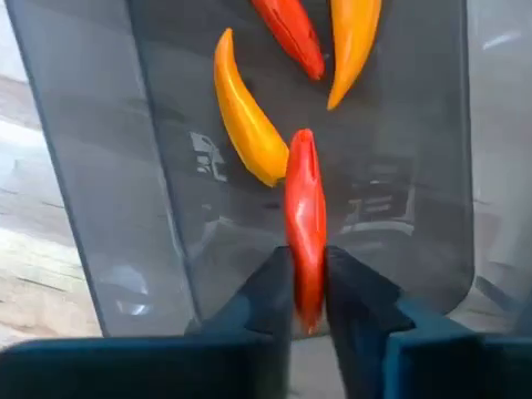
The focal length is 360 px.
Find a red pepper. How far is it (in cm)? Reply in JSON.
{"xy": [306, 210], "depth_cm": 9.8}
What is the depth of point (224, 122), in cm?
12.8
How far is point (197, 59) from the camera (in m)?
0.133
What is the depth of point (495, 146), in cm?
14.1
